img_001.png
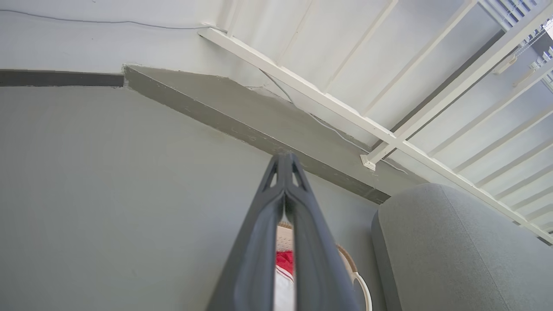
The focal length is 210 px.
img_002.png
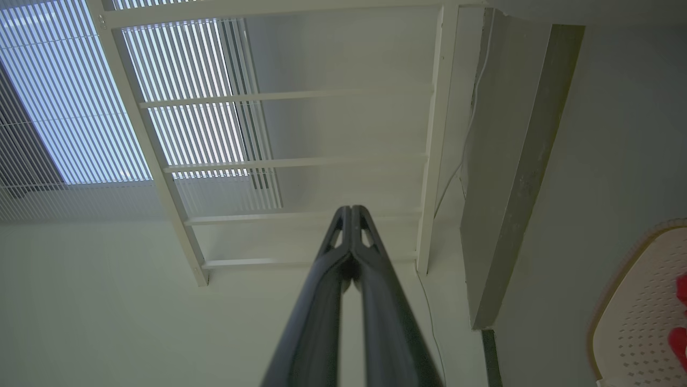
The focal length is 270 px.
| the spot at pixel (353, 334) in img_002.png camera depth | 91.0 cm |
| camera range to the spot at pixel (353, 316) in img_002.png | 92.8 cm |
